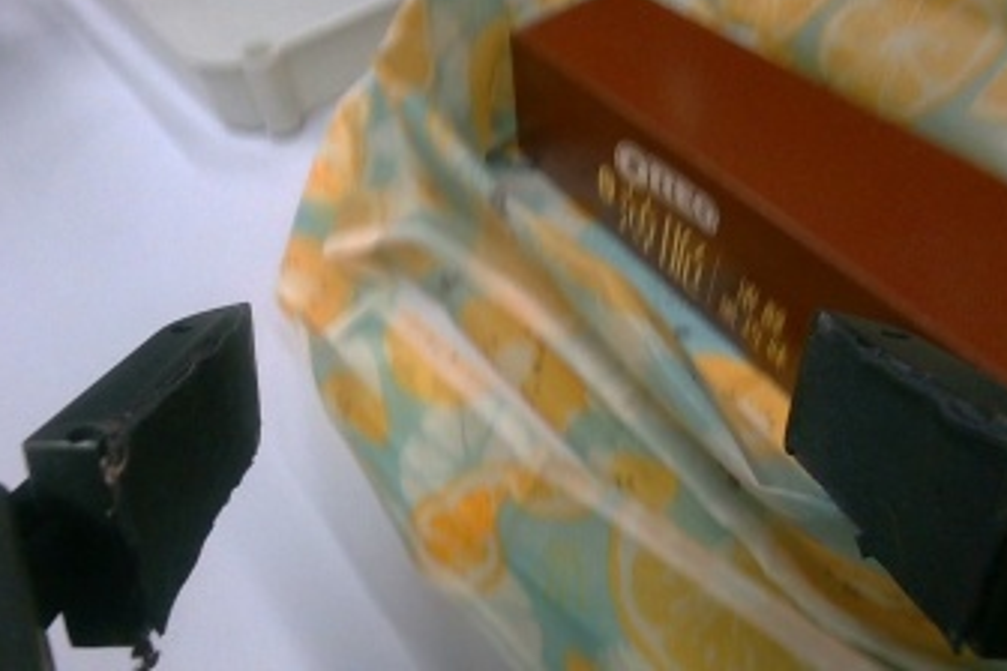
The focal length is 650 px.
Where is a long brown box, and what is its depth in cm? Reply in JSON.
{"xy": [792, 208], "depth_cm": 15.4}
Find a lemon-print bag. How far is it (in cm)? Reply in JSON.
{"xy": [561, 423], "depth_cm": 16.4}
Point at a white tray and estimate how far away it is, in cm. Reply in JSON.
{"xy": [262, 22], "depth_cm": 35.7}
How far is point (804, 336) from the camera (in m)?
0.163
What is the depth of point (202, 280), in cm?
23.4
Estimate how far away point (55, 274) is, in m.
0.243
